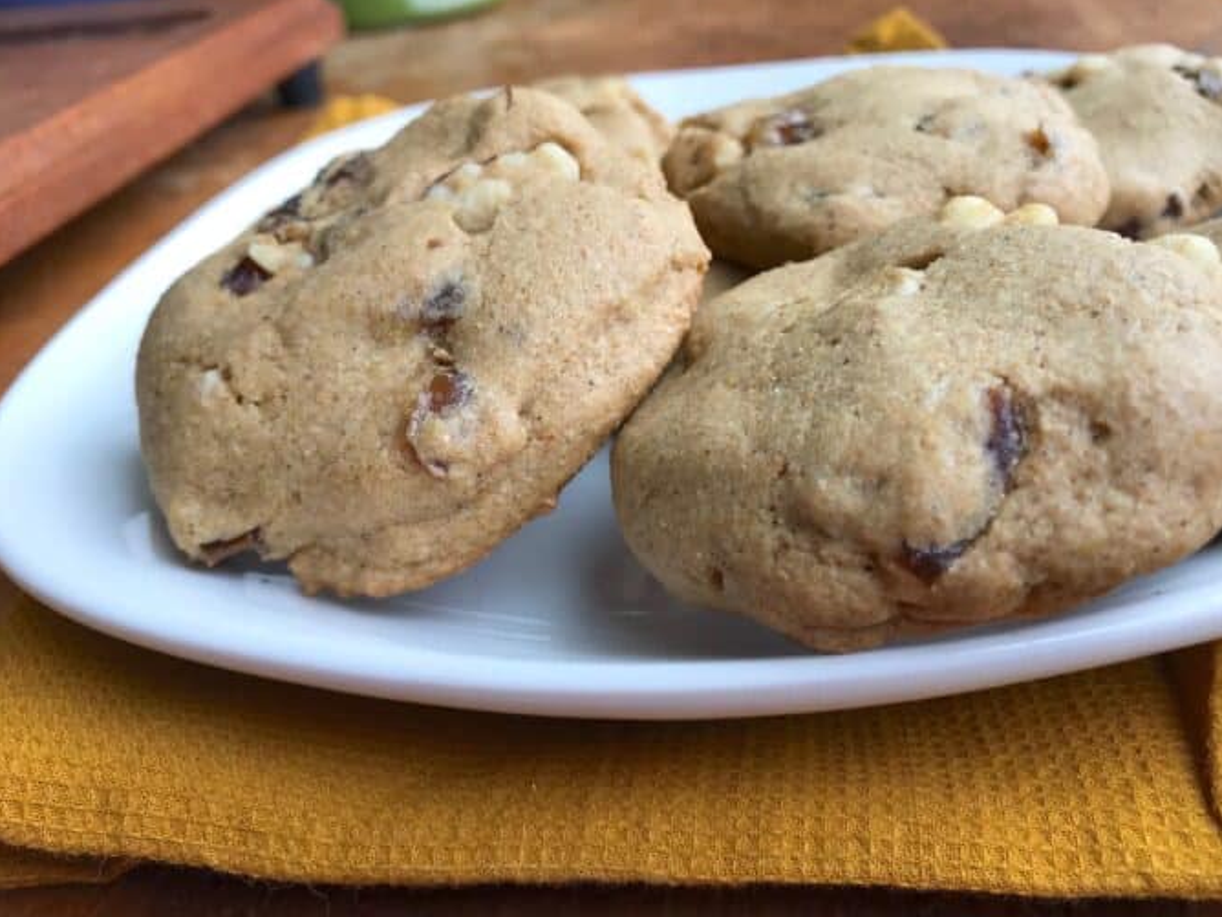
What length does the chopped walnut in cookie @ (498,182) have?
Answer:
~1.6 cm.
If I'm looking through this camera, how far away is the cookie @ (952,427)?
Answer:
~16.8 cm.
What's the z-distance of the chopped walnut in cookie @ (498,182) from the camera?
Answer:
~20.6 cm.
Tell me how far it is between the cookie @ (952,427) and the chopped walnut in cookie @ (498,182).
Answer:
~6.3 cm.
